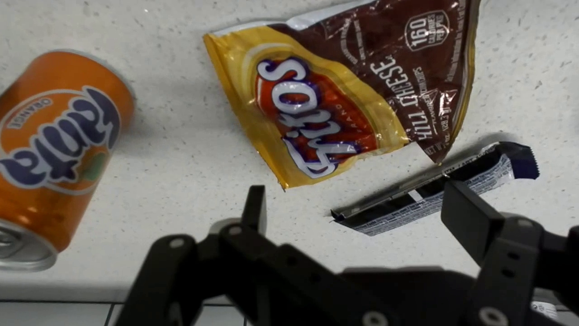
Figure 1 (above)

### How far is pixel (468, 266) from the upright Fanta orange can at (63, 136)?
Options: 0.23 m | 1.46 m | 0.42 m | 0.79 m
0.42 m

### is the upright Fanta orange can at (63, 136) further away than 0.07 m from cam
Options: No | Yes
Yes

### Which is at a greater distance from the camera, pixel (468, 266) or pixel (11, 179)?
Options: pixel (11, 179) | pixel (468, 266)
pixel (468, 266)

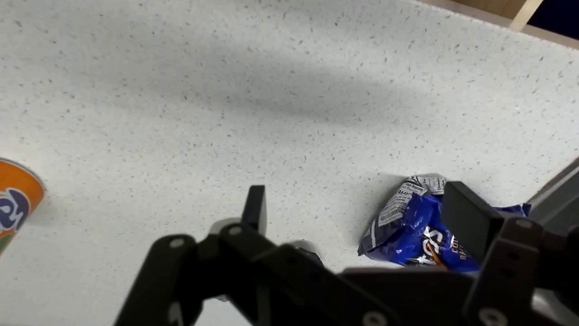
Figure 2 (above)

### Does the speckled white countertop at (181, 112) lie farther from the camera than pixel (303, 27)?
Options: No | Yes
Yes

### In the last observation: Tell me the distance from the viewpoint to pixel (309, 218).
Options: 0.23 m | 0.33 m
0.33 m

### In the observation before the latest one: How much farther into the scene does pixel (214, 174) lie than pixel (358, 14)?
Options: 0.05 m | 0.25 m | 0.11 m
0.11 m

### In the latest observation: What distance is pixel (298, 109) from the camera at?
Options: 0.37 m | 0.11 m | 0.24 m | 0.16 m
0.24 m

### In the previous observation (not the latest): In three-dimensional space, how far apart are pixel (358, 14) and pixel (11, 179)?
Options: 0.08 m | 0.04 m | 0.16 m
0.16 m

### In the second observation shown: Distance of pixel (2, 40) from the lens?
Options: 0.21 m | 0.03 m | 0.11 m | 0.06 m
0.21 m

